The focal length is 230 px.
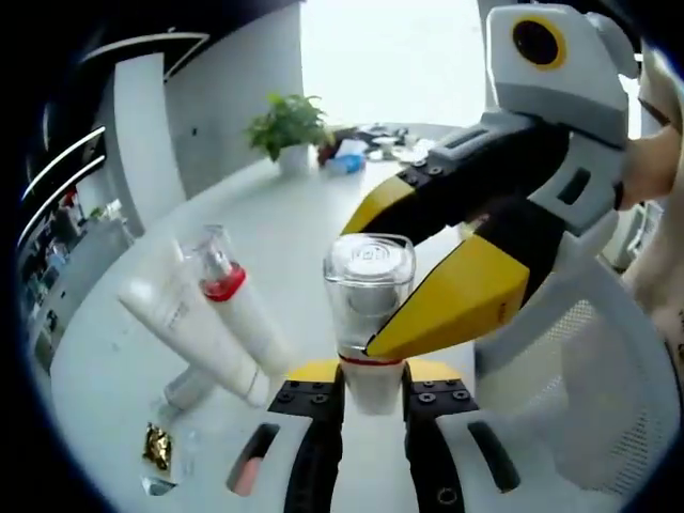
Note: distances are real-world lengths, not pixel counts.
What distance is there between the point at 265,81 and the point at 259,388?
263.0 centimetres

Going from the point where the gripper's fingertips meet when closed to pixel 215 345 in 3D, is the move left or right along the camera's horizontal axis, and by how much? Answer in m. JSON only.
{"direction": "left", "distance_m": 0.111}

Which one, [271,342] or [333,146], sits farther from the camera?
[333,146]

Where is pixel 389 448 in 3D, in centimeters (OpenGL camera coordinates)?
(2.3, -16.7, -15.3)

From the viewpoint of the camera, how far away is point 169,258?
0.105 m

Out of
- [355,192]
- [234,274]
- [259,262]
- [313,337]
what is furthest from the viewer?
[355,192]

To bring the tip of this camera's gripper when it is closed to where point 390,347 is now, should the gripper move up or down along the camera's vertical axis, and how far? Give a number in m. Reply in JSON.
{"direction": "up", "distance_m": 0.027}

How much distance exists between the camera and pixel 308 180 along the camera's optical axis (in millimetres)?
776

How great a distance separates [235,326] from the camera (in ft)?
0.534

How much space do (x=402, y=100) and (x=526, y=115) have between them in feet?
7.009

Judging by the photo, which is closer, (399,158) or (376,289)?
(376,289)

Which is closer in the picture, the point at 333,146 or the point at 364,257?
the point at 364,257

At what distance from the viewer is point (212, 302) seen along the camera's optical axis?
14.6cm

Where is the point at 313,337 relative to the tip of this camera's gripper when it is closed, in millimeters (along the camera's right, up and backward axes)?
(-59, -39, -136)

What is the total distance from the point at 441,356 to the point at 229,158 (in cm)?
290.9

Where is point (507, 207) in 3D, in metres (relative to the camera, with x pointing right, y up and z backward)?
(0.044, 0.017, -0.058)

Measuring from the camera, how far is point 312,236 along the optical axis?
0.444 metres

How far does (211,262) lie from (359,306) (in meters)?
0.135

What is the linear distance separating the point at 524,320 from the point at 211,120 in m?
3.135

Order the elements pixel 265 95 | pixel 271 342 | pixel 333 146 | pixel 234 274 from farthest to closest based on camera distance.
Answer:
1. pixel 265 95
2. pixel 333 146
3. pixel 271 342
4. pixel 234 274

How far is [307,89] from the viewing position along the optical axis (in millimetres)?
1679

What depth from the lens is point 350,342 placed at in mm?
73

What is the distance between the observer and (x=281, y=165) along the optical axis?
80.8 cm

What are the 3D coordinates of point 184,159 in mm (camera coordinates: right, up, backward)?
(-2450, 1405, -2106)

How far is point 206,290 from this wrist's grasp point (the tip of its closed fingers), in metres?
0.124

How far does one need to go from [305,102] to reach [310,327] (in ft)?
2.876

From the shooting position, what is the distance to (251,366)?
0.596 feet
